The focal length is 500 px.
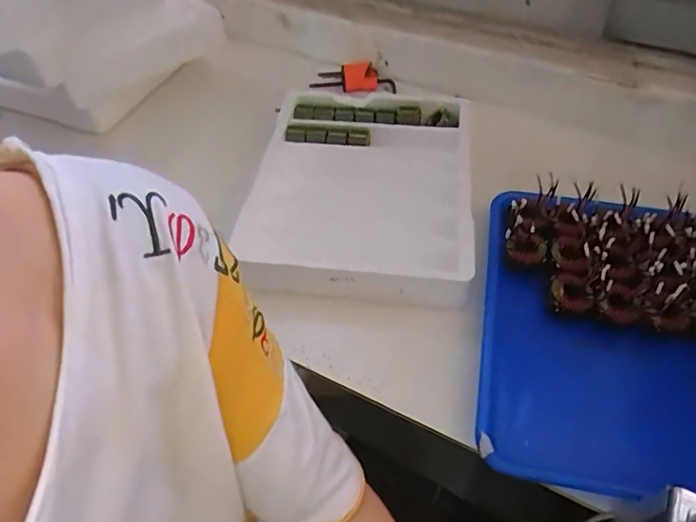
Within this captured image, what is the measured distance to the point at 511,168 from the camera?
0.84 meters

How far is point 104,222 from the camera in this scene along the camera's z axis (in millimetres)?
218

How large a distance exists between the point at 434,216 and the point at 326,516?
33.5cm

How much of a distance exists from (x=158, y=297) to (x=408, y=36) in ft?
2.33

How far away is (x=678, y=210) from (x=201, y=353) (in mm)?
532

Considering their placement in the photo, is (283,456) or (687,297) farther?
(687,297)

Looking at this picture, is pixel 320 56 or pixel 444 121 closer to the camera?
pixel 444 121

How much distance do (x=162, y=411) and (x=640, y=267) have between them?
0.48 metres

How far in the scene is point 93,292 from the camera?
0.21 meters

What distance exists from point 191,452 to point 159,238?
119mm

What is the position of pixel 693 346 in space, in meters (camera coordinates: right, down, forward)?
(0.321, 0.079, 0.466)

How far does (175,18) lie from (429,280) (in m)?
0.61

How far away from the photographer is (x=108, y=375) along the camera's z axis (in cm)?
22.1

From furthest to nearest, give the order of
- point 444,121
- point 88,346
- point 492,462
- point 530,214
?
point 444,121 > point 530,214 > point 492,462 > point 88,346

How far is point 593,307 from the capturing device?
0.49m

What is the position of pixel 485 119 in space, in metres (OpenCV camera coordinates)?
(0.212, -0.218, 0.772)

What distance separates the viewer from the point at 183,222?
242 millimetres

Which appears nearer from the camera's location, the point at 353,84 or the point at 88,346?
the point at 88,346

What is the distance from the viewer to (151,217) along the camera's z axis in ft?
0.75

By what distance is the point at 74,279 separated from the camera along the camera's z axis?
0.684 ft

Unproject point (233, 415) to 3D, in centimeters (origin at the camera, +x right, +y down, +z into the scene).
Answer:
(-6.4, 8.7, 28.3)

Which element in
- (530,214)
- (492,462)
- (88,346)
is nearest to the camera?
(88,346)

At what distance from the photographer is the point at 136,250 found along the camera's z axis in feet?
0.73
